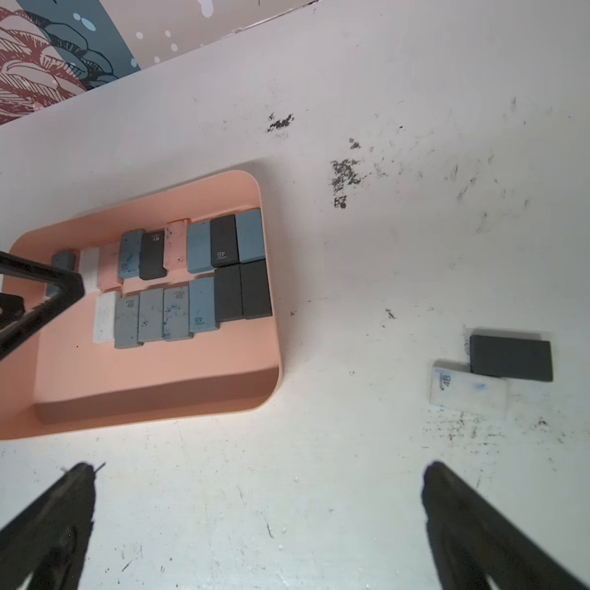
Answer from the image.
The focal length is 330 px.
**check: width of the black eraser near column 510, row 357 < 40 mm?
A: Yes B: No**
A

**Let me check the distance from the white eraser near column 467, row 392 to the black eraser near column 510, row 357.
A: 16 mm B: 54 mm C: 24 mm D: 36 mm**
D

**The white eraser near column 467, row 392 — depth?
A: 109 mm B: 223 mm**
B

**I'd like the distance from the camera to the black eraser near column 510, row 357.
A: 222 mm B: 112 mm C: 158 mm D: 79 mm**
A

